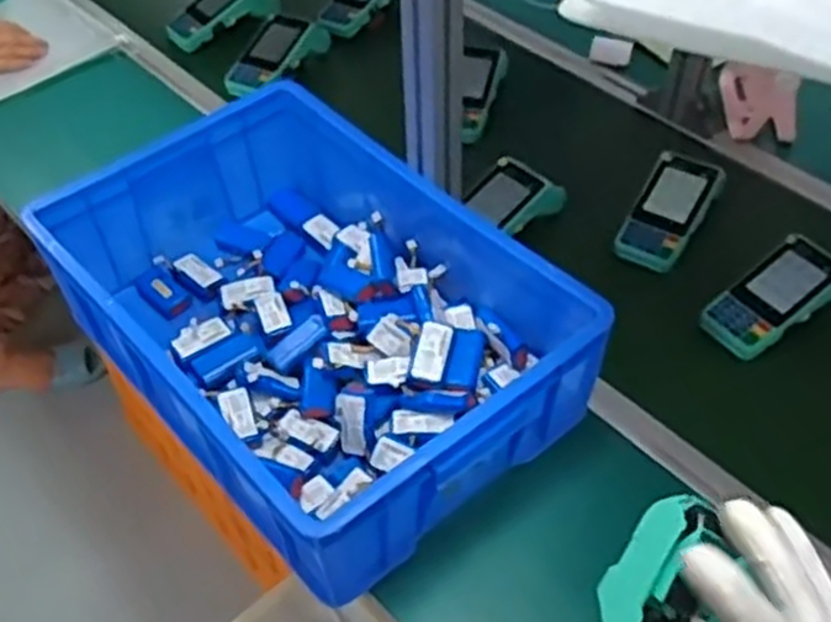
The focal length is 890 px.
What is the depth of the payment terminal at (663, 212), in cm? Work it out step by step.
Opposite edges: (696, 159), (638, 265)
Real size ~ 14.4 cm
Apparent size = sqrt((696 - 638)**2 + (265 - 159)**2) = 121 px
Depth = focal length * real size / apparent size = 890 * 14.4 / 121 = 105.9 cm
